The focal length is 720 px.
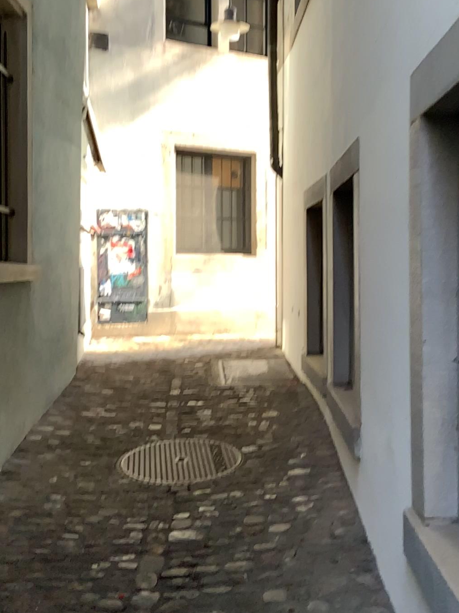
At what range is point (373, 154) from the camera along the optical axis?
106 inches

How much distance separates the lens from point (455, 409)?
2035 mm

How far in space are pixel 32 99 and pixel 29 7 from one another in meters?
0.56

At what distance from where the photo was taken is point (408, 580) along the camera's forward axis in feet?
7.29

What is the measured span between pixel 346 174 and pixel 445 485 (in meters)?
2.15

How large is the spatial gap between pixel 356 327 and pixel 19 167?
7.40ft

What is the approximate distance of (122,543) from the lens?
308 cm

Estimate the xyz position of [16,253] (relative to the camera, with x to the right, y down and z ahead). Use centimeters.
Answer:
(-125, -32, 431)

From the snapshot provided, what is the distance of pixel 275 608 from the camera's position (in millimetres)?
2572

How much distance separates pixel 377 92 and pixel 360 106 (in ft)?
2.09

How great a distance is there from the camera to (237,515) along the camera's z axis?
3342 mm

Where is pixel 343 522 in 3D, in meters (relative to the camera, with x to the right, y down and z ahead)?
(0.50, 0.94, 3.20)

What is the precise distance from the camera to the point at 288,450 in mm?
4204

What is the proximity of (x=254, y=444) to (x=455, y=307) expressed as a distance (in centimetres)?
253

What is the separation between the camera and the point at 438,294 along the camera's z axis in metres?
2.05

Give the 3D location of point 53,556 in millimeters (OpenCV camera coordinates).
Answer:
(-689, 980, 2965)

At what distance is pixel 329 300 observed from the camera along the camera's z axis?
14.2 ft
